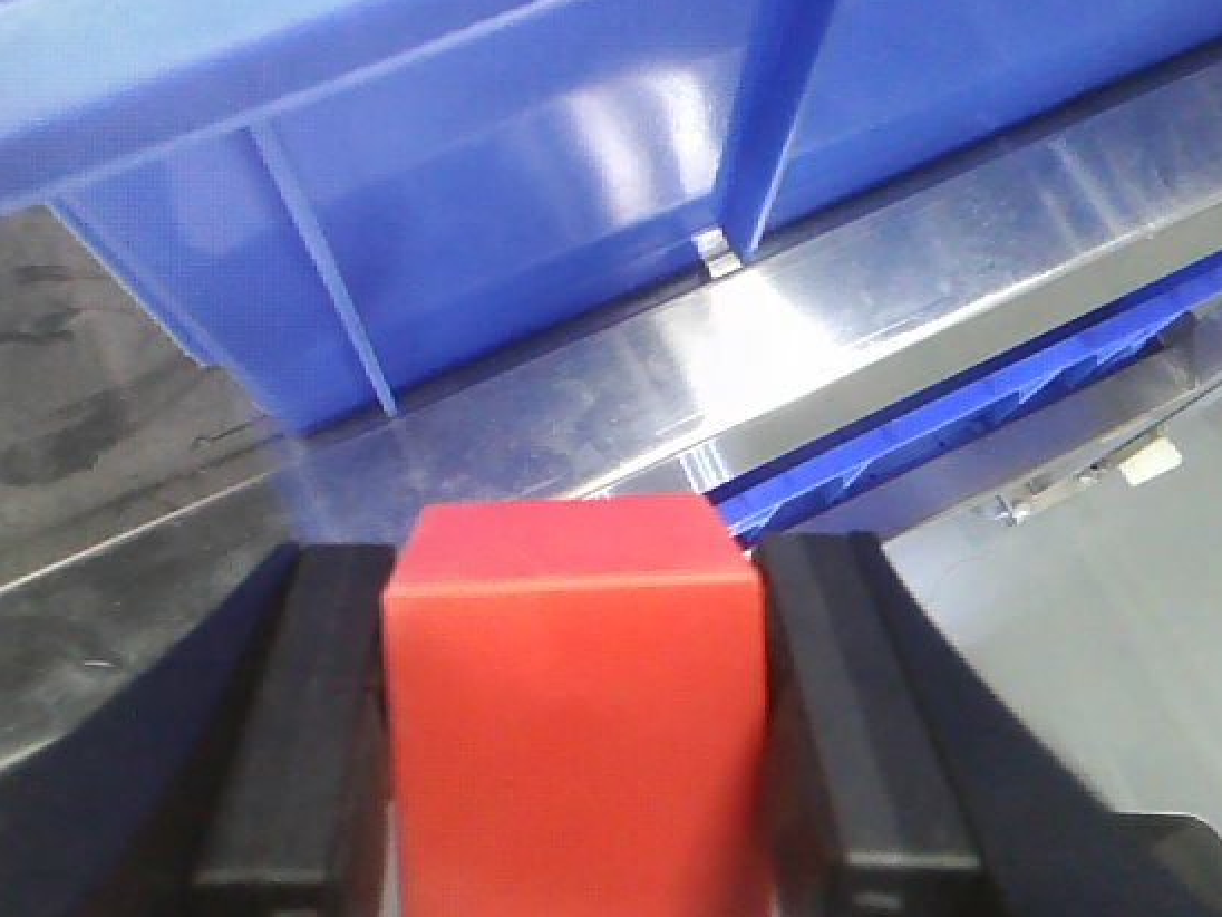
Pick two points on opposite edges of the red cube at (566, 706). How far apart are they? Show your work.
Physical size ≈ 3.4 cm
Edge pixels: (389, 706), (768, 706)
Apparent size = 768 − 389 = 379 px
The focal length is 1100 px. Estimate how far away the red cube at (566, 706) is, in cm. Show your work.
Depth = focal length × physical size / apparent size = 1100 × 3.4 / 379 = 9.9 cm
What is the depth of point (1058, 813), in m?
0.075
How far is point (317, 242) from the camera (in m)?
0.193
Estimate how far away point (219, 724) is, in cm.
8.3
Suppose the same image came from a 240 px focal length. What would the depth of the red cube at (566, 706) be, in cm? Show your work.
Depth = focal length × physical size / apparent size = 240 × 3.4 / 379 = 2.2 cm
